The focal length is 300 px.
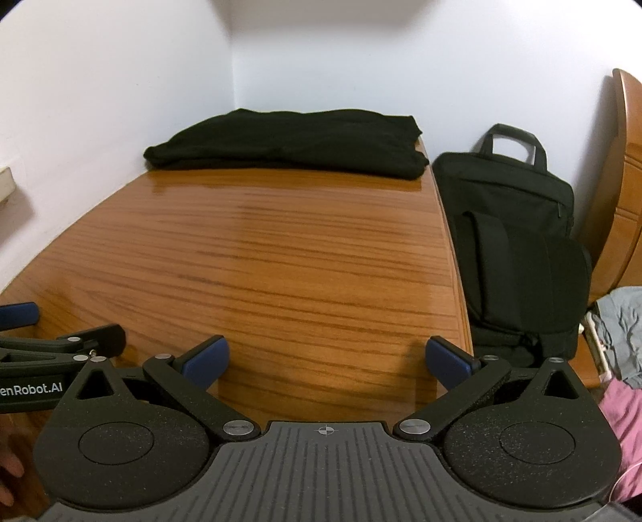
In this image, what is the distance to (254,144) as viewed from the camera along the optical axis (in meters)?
0.381

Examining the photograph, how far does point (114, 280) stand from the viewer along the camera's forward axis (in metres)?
0.191

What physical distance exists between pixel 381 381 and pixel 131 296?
0.170 meters

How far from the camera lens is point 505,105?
0.540 metres

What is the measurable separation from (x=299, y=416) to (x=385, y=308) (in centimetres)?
8.5

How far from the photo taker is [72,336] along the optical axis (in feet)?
0.341

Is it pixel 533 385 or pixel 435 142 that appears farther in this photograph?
pixel 435 142

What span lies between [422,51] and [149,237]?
647mm

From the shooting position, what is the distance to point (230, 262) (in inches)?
8.58

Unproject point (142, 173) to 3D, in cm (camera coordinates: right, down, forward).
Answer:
(-29.6, -16.2, 39.8)

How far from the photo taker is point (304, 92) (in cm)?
58.8

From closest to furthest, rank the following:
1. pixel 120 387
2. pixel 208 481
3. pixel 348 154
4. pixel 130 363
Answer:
pixel 208 481 → pixel 120 387 → pixel 130 363 → pixel 348 154

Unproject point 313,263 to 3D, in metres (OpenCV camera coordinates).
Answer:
(-0.009, -0.008, 0.217)

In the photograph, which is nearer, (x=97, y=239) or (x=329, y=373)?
(x=329, y=373)

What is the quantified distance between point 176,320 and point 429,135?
0.675 meters

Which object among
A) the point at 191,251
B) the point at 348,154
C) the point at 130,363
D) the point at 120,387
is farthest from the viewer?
the point at 348,154

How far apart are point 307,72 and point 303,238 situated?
0.523 meters

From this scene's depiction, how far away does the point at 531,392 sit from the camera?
0.204 ft

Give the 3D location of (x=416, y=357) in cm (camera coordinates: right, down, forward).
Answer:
(4.8, 4.5, 15.3)

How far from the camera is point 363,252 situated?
0.226m

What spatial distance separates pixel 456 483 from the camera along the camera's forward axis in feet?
0.131

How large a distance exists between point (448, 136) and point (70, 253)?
748 mm

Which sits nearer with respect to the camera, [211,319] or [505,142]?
[211,319]
